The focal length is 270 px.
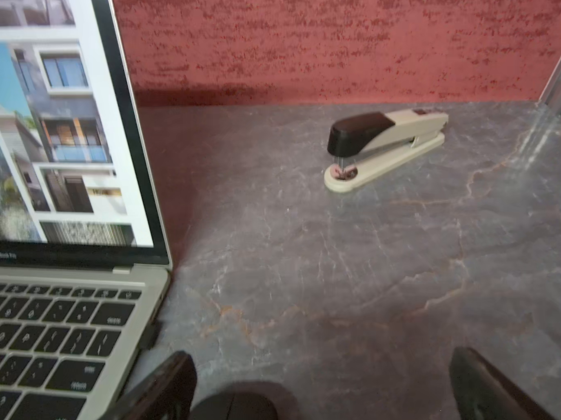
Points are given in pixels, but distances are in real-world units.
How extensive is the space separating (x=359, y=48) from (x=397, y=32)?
5.1 centimetres

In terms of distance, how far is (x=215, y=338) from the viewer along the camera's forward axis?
7.91 inches

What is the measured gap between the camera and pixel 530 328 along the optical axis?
0.163 meters

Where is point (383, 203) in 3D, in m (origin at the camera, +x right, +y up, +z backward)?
(0.101, 0.006, -0.256)

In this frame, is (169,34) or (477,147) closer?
(477,147)

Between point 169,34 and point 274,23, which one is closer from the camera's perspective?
point 274,23

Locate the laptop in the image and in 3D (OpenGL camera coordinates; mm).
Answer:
(30,269), at (-204, -46, -260)

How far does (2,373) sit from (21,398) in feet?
0.086

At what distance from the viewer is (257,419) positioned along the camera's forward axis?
15.1 centimetres

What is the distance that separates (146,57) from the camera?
431 mm

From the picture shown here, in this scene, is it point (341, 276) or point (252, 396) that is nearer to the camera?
point (252, 396)

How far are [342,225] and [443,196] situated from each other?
106 mm

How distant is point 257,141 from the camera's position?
0.355 metres

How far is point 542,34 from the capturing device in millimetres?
307

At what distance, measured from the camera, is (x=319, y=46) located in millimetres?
374

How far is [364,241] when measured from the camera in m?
0.232

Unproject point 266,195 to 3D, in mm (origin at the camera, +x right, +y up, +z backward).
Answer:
(-12, 14, -287)

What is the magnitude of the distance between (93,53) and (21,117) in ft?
0.244
